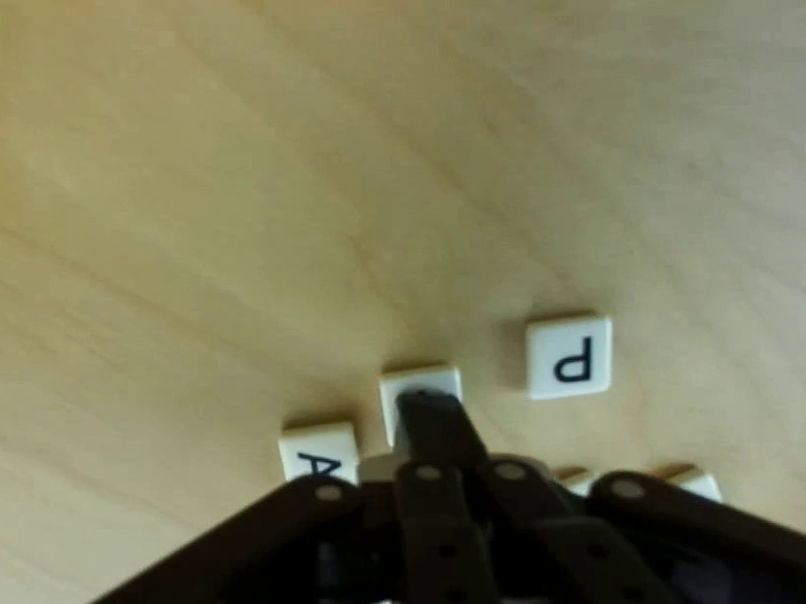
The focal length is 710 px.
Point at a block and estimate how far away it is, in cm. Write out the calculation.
Position in the image: (568, 341)
Opposite edges: (526, 359), (610, 355)
Apparent span = sqrt((610 - 526)^2 + (359 - 355)^2) = 84 px
Physical span: about 1.9 cm
Distance = focal length * physical span / apparent span = 710 * 1.9 / 84 = 16.1 cm
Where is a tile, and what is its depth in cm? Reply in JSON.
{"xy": [439, 377], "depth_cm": 16.9}
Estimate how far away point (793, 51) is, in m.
0.14
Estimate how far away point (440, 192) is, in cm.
15.3
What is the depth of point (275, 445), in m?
0.18
